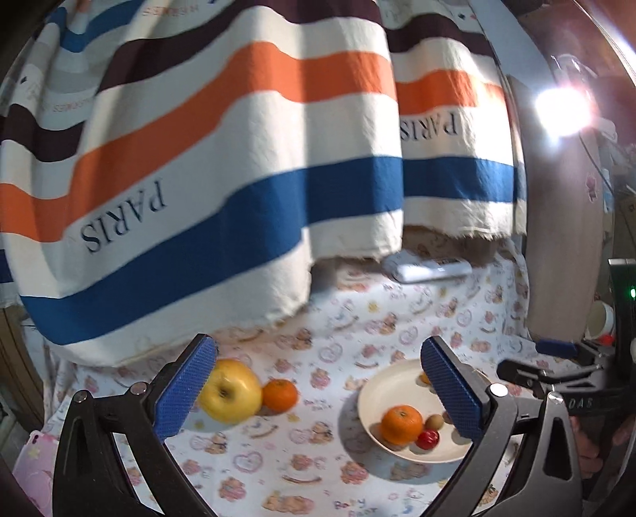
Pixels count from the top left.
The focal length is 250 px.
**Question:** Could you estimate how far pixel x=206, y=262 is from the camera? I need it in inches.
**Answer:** 8.6

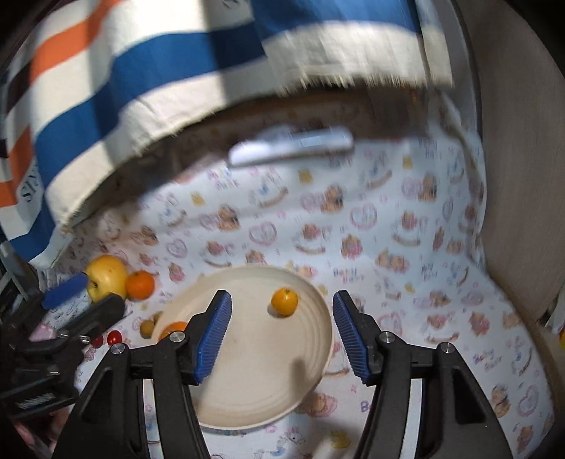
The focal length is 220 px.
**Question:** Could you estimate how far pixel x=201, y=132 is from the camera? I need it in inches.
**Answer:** 12.7

